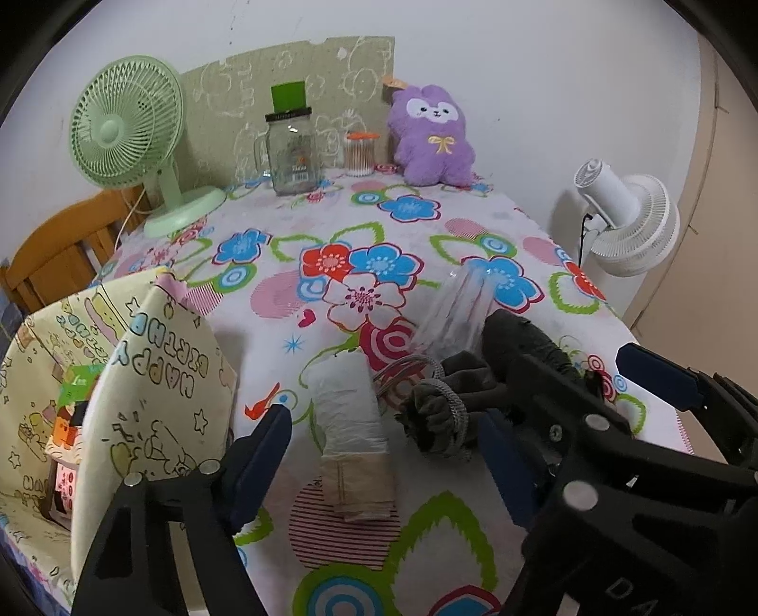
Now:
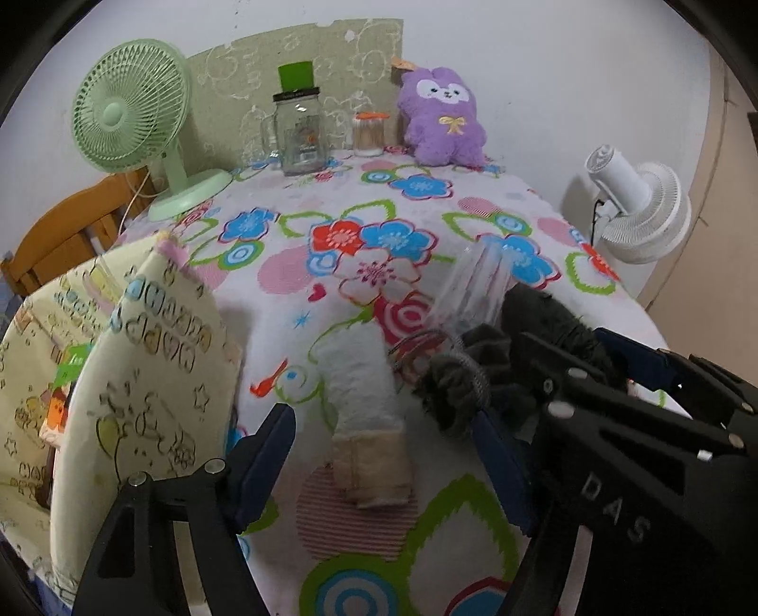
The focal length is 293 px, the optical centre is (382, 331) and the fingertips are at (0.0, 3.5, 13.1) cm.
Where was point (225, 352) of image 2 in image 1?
[221, 378]
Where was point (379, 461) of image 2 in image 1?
[364, 479]
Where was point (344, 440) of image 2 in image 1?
[332, 460]
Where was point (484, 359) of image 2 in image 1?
[463, 387]
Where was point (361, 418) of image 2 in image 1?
[347, 440]
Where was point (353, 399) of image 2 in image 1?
[339, 423]
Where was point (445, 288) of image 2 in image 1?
[428, 314]
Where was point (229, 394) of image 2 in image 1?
[225, 417]
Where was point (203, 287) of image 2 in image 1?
[200, 318]
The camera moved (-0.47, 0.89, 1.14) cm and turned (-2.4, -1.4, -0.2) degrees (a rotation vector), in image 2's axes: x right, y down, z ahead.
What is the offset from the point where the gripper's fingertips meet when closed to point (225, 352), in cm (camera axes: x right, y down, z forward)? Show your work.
Match in image 1: (221, 378)
Lens distortion: too large to triangulate
Depth by eye ≈ 14.9 cm
Right of the camera ≈ -8.9 cm
Down from the camera ≈ 1.2 cm
From the fingertips = (right, down, depth) - fingertips = (-8.9, 1.2, 14.9) - (0.0, 3.5, 13.1) = (-8.9, -2.3, 1.8) cm
Between the fingers? no
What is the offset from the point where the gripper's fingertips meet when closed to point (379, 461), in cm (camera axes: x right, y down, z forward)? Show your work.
Match in image 1: (364, 479)
Lens distortion: small
With the camera's turn undone = (364, 479) rotated by (2.4, 1.4, 0.2) degrees = (371, 464)
Shift in x = 371 - 379 = -8 px, too small to triangulate
Depth by eye ≈ 11.7 cm
Right of the camera ≈ -0.1 cm
Down from the camera ≈ 5.6 cm
From the fingertips = (right, down, depth) - fingertips = (-0.1, 5.6, 11.7) - (0.0, 3.5, 13.1) = (-0.1, 2.1, -1.4) cm
Between the fingers? maybe
